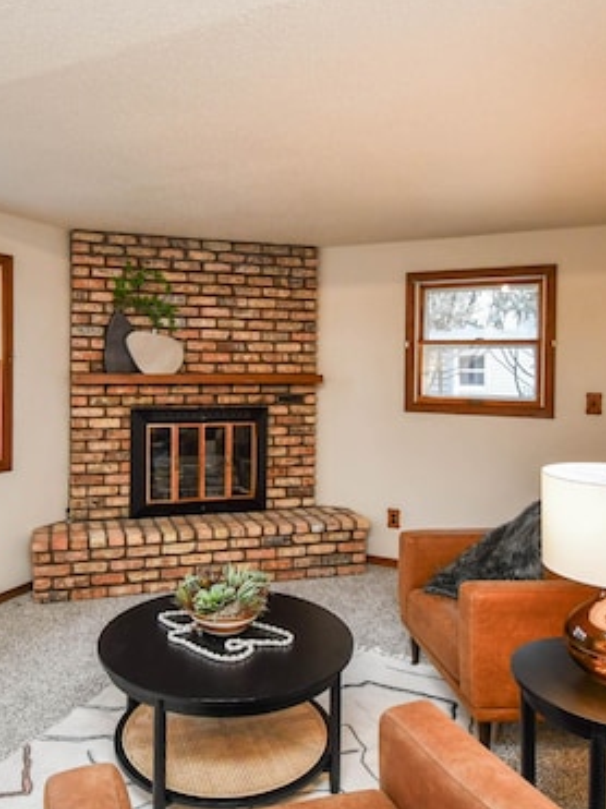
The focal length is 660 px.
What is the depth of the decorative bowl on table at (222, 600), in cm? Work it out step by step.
Edges: (173, 598), (269, 598)
Actual size ≈ 33.8 cm
Apparent size = 269 − 173 = 96 px
Depth = focal length × actual size ÷ apparent size = 660 × 33.8 ÷ 96 = 232.4 cm
